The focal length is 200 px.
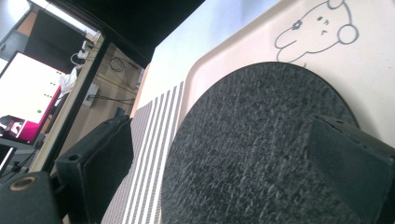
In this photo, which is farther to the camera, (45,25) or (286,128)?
(45,25)

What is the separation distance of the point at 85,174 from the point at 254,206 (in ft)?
0.460

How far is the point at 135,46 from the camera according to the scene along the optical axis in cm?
137.6

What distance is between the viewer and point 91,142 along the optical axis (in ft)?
0.231

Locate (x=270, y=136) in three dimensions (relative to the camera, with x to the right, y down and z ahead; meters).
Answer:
(0.062, 0.021, 0.173)

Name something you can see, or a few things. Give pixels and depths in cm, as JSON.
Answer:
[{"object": "plate", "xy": [247, 150], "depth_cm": 18.6}]

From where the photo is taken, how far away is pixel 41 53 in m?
1.587

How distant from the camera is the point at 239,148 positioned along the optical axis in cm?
19.4

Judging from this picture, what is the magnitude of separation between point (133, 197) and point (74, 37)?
1715 millimetres

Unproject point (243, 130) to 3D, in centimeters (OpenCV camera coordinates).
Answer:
(4.4, 1.9, 19.7)

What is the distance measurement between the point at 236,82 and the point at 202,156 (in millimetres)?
90

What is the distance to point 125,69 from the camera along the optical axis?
1.692 meters

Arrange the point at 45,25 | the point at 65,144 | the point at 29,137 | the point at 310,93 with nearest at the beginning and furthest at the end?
the point at 310,93 → the point at 65,144 → the point at 29,137 → the point at 45,25

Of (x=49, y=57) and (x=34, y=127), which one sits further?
(x=49, y=57)

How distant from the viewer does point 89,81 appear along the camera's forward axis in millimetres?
1191

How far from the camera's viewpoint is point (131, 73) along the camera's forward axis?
1733 mm

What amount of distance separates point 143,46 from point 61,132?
0.747 meters

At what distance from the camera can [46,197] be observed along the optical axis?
0.052 meters
